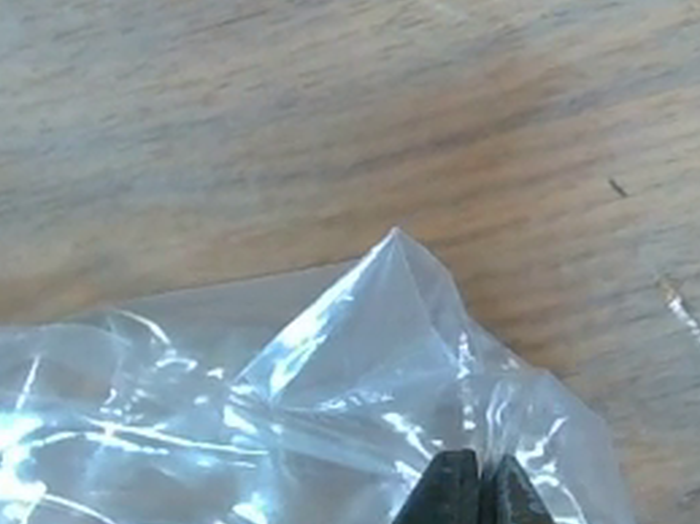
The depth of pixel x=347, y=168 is 182 mm.
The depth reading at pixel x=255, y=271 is 187 mm.
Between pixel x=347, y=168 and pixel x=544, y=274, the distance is 38 mm.
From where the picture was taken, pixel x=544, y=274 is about 182 mm away.
